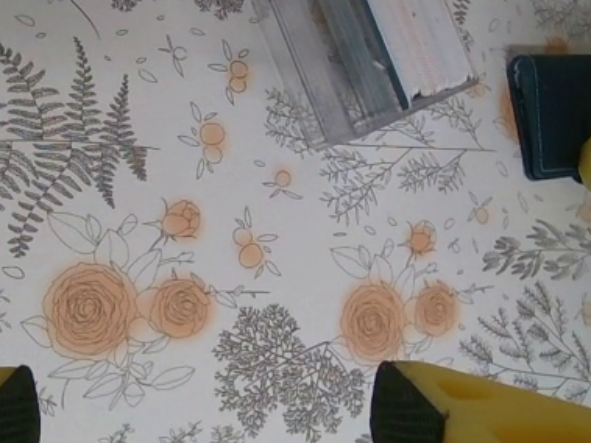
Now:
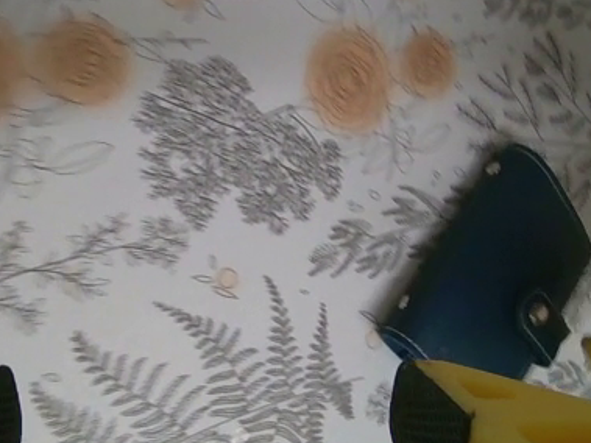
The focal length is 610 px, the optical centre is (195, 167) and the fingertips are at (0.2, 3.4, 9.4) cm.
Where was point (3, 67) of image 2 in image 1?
[127, 311]
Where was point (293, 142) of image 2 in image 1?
[328, 370]
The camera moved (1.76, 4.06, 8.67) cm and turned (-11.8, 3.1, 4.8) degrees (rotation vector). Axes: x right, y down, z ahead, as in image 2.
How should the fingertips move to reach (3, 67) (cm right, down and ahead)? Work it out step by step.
Same point in image 1: (127, 311)
Lens distortion: small
Without the rotation = (127, 311) rotated by (11.8, -3.1, -4.8) degrees = (102, 190)
Parallax in y = 190 - 67 = 123 px
Pixels from centre = 190 - 167 = 23 px
Depth = (focal length * move down - pixels from centre * move ahead) / parallax = (610 * 4.06 - 23 * 8.67) / 123 = (2476.6 - 199.41) / 123 = 2277.19 / 123 = 18.5 cm
Right of the camera = (x - centre x) * depth / focal length = (3 - 195) * 18.5 / 610 = -5.8 cm
Down from the camera = (y - centre y) * depth / focal length = (67 - 167) * 18.5 / 610 = -3.0 cm
Offset = (right, down, depth) - fingertips = (-5.8, -3.0, 18.5) - (0.2, 3.4, 9.4) = (-6.0, -6.4, 9.1) cm
If I closed now, would that point be between the fingertips? no
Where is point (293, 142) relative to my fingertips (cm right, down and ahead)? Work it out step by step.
Same point in image 1: (328, 370)
Lens distortion: small
Without the rotation = (328, 370) rotated by (11.8, -3.1, -4.8) degrees = (299, 227)
Parallax in y = 227 - 142 = 85 px
Pixels from centre = 227 - 167 = 60 px
Depth = (focal length * move down - pixels from centre * move ahead) / parallax = (610 * 4.06 - 60 * 8.67) / 85 = (2476.6 - 520.2) / 85 = 1956.4 / 85 = 23.0 cm
Right of the camera = (x - centre x) * depth / focal length = (293 - 195) * 23.0 / 610 = 3.7 cm
Down from the camera = (y - centre y) * depth / focal length = (142 - 167) * 23.0 / 610 = -0.9 cm
Offset = (right, down, depth) - fingertips = (3.7, -0.9, 23.0) - (0.2, 3.4, 9.4) = (3.5, -4.3, 13.6) cm
If I closed now, would that point be between the fingertips? no
